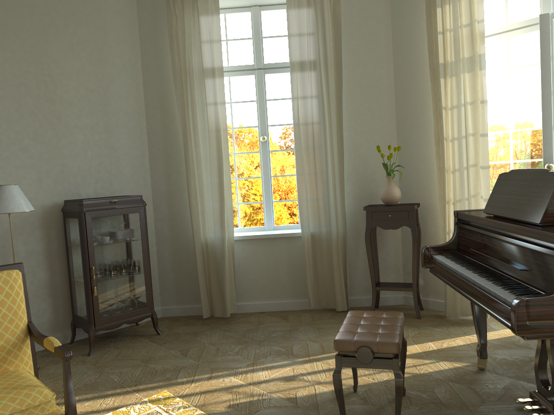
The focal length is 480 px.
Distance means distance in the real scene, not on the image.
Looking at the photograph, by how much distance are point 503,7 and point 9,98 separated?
182 inches

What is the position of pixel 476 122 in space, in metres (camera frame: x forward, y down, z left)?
(4.35, -0.77, -1.81)

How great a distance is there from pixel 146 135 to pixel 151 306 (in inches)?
72.3

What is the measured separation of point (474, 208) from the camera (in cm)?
445

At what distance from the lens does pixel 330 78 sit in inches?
194

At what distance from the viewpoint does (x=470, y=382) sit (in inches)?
129

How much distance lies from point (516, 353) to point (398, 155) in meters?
2.27

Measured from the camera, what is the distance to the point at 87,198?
4.79 metres

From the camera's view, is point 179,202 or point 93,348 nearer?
point 93,348

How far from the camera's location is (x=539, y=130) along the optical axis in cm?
439

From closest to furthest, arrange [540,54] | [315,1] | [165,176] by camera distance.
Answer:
[540,54] → [315,1] → [165,176]

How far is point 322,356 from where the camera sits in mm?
3902

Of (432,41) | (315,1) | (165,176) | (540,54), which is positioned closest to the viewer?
(540,54)

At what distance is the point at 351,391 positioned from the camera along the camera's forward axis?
3.25 metres

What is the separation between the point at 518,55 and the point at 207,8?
3.06 m

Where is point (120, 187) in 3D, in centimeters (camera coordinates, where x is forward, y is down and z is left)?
(502, -21, 164)

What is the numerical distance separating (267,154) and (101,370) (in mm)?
2819

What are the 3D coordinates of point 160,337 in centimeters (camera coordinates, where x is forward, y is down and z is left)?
(462, 126, 112)

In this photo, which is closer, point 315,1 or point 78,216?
point 78,216

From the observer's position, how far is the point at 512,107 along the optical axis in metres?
4.54

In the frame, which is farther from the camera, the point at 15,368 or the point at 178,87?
the point at 178,87

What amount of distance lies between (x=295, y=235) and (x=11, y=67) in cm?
315

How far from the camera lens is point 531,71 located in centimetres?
439
